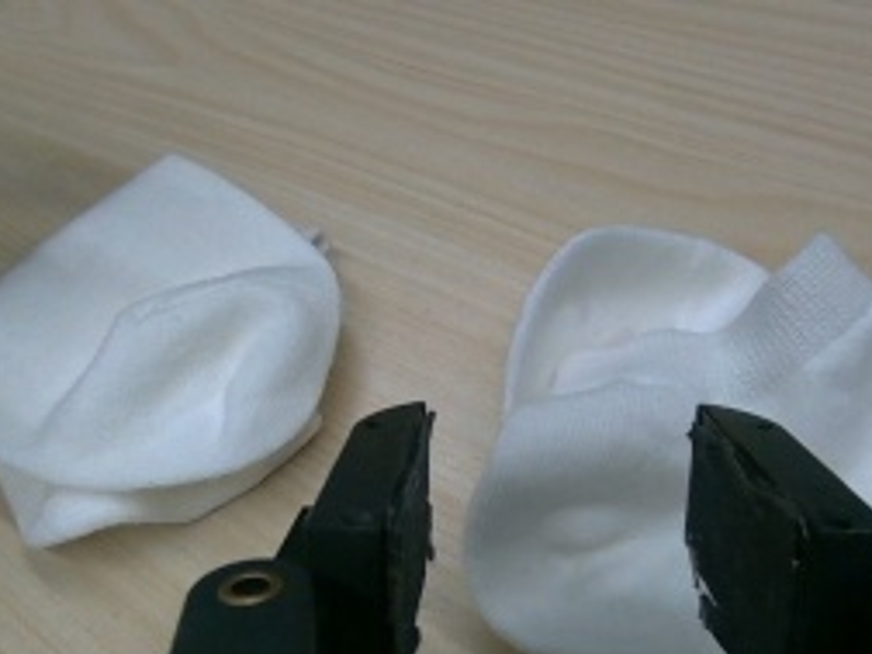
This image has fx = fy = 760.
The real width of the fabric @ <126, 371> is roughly 81 mm.
